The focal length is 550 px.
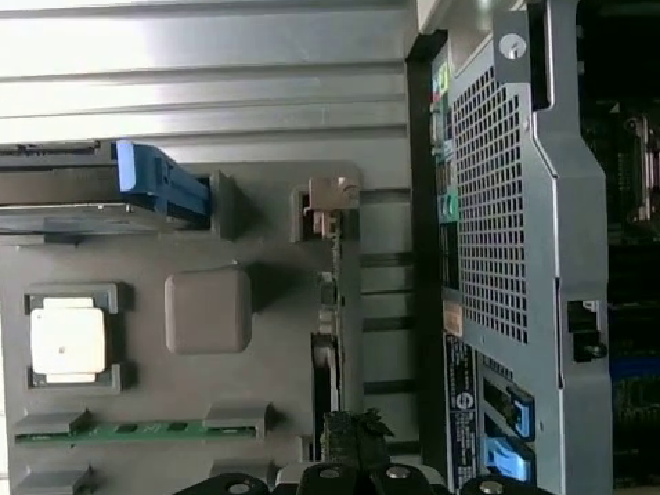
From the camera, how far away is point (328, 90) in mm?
339

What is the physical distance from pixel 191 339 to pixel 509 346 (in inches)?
4.87

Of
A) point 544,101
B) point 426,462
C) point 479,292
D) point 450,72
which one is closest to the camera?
point 544,101

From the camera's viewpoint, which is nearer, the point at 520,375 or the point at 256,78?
the point at 520,375

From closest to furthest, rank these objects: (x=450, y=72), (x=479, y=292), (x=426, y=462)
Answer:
(x=479, y=292), (x=450, y=72), (x=426, y=462)

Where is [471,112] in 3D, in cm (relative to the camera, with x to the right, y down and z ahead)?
(6.6, -6.3, 25.5)

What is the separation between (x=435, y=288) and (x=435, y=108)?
4.09 inches

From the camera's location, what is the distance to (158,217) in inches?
9.00

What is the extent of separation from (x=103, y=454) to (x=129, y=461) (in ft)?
0.054

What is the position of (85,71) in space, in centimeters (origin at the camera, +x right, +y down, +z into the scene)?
(-15.1, -10.9, 33.6)

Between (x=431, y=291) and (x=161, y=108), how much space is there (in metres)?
0.199

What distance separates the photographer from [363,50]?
340 millimetres

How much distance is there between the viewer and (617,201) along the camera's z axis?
1.065 feet

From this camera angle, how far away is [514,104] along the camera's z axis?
0.203 m

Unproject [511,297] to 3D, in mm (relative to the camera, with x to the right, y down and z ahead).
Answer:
(72, 20, 214)

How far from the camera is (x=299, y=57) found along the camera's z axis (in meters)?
0.339

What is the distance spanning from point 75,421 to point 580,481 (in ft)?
0.885

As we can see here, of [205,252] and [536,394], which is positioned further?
[205,252]

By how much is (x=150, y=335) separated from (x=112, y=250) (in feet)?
0.183

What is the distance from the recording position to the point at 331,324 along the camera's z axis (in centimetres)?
26.1

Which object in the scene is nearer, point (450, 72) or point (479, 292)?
point (479, 292)

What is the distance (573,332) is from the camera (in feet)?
0.567

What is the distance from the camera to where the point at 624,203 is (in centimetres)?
32.5
